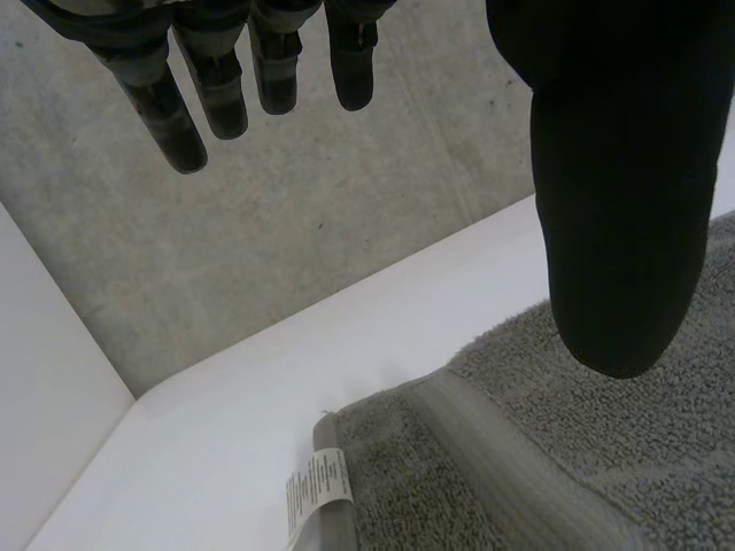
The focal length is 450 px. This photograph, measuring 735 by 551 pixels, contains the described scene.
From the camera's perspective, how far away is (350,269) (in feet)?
2.220

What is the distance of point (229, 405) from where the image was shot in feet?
1.507

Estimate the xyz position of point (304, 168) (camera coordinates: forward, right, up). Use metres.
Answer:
(0.636, -0.090, 0.157)

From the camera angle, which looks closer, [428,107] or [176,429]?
[176,429]

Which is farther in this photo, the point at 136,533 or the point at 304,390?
the point at 304,390

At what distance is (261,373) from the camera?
0.501 metres

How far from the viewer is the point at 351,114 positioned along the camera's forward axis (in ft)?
2.069

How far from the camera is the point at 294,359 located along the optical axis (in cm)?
50.2

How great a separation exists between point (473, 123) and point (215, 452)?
55.1cm

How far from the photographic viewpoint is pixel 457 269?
558 millimetres

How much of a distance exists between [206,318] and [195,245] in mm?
109

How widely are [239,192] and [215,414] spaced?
314 millimetres

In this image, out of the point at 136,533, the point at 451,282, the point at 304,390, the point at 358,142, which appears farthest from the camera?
the point at 358,142

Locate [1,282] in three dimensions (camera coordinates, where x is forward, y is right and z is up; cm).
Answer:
(51.1, -42.0, -0.4)

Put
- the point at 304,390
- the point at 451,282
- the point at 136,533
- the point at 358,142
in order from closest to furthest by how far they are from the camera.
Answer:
the point at 136,533 → the point at 304,390 → the point at 451,282 → the point at 358,142

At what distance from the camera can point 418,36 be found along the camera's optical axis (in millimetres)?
623

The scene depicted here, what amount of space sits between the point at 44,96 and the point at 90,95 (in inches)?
2.12

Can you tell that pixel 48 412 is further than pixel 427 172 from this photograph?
No

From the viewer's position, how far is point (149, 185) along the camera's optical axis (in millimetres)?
609

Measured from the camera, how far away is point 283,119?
616 mm

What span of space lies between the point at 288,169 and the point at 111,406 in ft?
1.300

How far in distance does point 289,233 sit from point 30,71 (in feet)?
1.232

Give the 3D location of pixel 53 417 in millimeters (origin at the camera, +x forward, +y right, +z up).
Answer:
(486, -343, -150)
